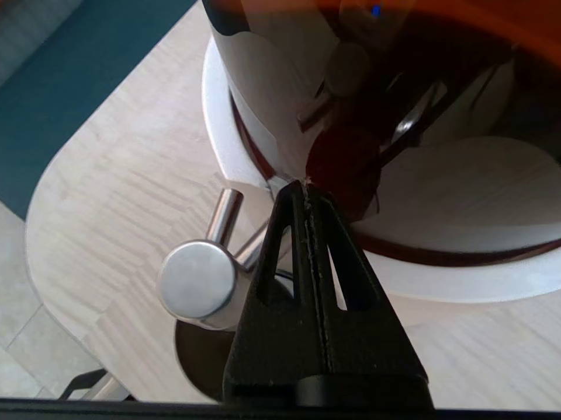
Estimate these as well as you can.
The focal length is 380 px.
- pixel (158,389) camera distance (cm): 35.6
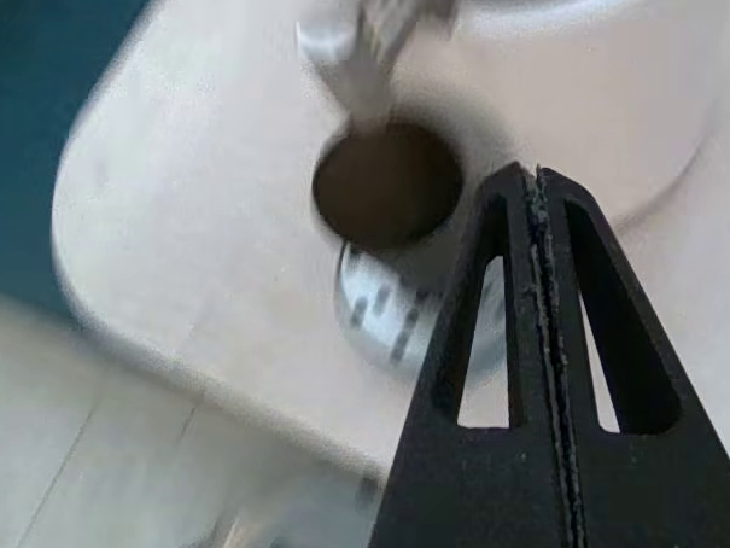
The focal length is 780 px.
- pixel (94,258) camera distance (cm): 60.5
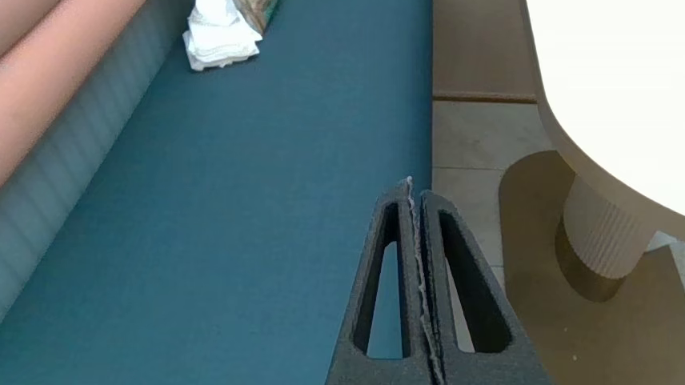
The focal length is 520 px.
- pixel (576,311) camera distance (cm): 112.3
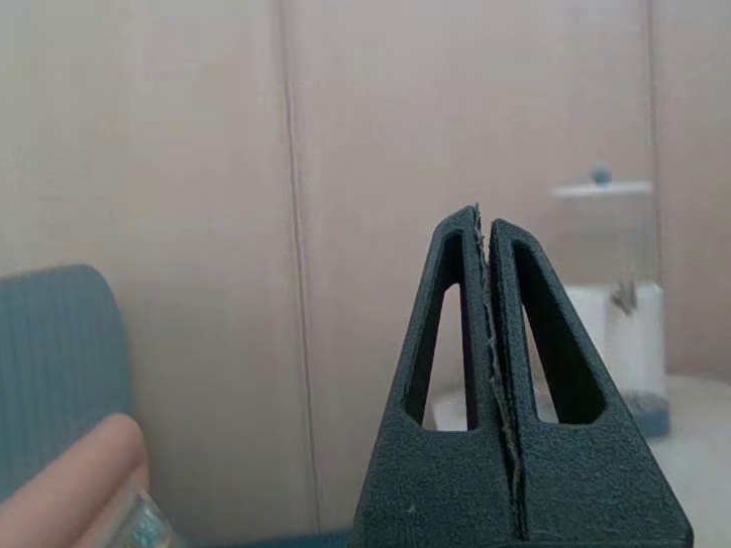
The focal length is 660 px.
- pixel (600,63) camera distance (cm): 142.6
